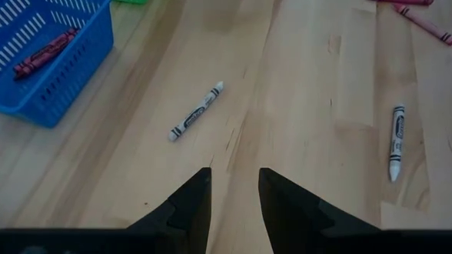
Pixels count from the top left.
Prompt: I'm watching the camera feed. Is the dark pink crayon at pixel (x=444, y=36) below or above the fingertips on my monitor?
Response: Above.

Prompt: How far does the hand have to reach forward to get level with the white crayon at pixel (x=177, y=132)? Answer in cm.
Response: 13.4 cm.

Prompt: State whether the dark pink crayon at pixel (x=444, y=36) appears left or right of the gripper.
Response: Right.

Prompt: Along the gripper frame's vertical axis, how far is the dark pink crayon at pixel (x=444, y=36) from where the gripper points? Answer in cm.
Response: Up by 6.9 cm.

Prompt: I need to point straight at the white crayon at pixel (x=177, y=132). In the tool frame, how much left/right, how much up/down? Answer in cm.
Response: Left by 4.9 cm / down by 2.2 cm.

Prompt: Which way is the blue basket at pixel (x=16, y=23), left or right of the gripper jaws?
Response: Left.

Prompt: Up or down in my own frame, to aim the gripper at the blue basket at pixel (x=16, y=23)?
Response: Up.

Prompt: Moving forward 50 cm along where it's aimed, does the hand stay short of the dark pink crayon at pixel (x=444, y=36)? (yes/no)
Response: No.

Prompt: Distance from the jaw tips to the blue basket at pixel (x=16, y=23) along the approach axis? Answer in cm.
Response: 19.8 cm.

